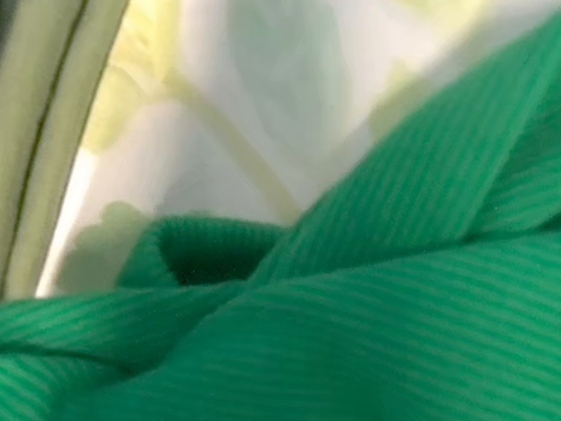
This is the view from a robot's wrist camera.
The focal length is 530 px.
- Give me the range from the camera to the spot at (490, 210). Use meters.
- about 0.078 meters
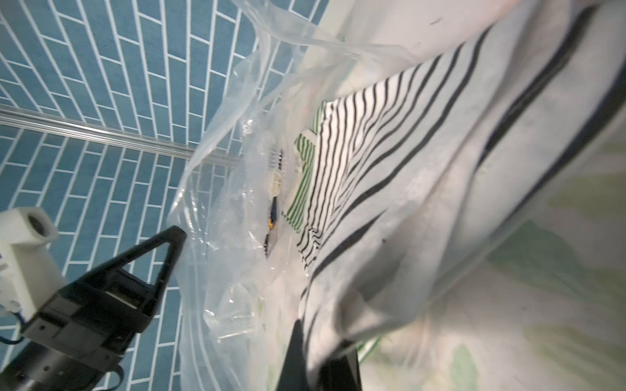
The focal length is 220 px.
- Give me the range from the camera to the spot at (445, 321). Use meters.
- about 0.146 meters
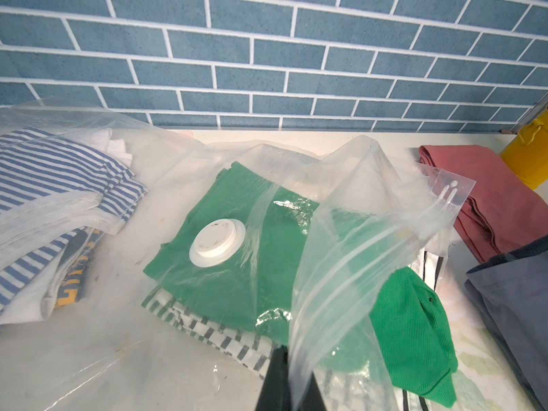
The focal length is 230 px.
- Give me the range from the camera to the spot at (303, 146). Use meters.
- about 0.436 meters
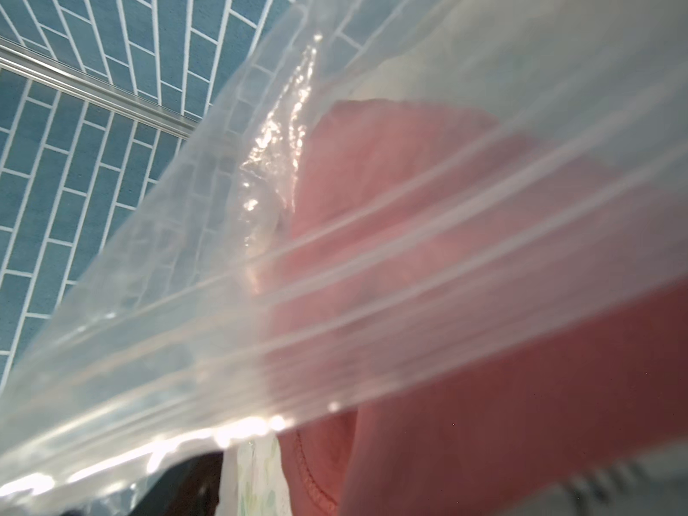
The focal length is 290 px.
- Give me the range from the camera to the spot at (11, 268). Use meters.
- about 0.449 meters
